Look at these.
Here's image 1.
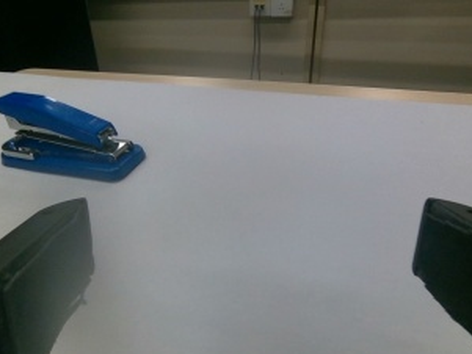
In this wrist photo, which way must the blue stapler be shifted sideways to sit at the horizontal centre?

right

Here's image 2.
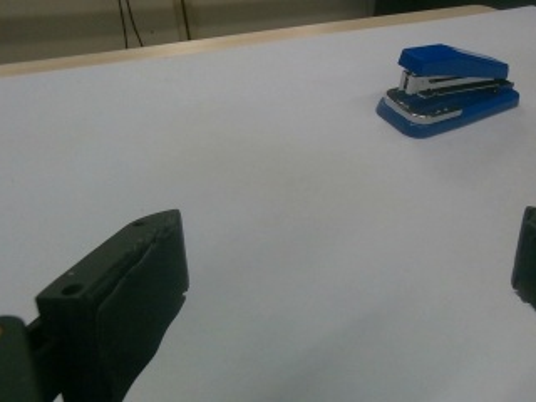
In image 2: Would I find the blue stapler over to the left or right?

right

